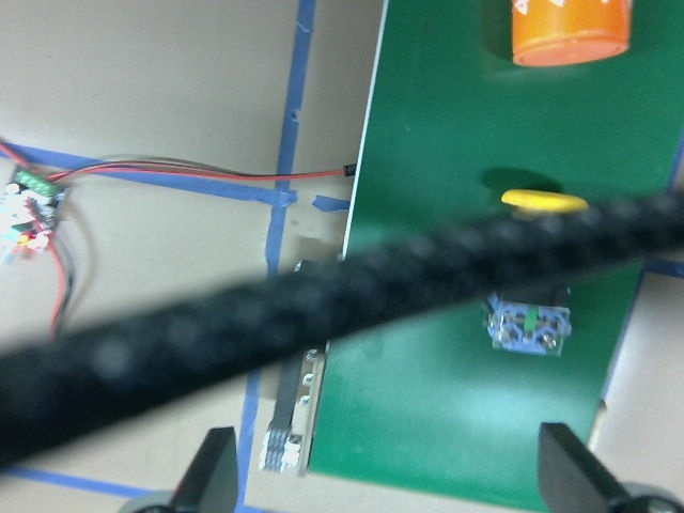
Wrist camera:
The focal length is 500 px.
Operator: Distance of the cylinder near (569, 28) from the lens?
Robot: around 20.5 cm
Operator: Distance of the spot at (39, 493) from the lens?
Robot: around 37.8 cm
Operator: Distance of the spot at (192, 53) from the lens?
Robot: around 30.8 cm
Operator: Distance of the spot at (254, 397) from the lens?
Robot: around 35.5 cm
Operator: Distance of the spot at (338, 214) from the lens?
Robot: around 32.5 cm
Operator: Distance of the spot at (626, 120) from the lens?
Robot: around 23.6 cm
